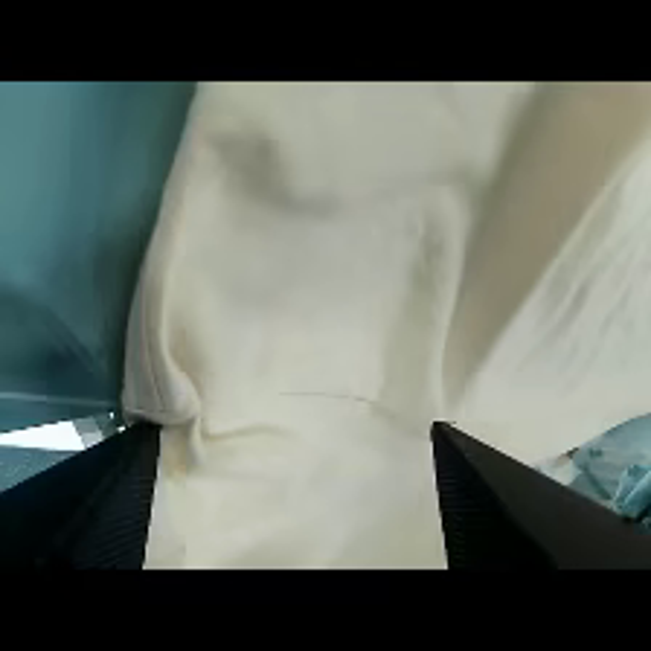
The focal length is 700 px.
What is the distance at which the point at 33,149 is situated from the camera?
0.120 m

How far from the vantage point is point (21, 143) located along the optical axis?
0.119 metres
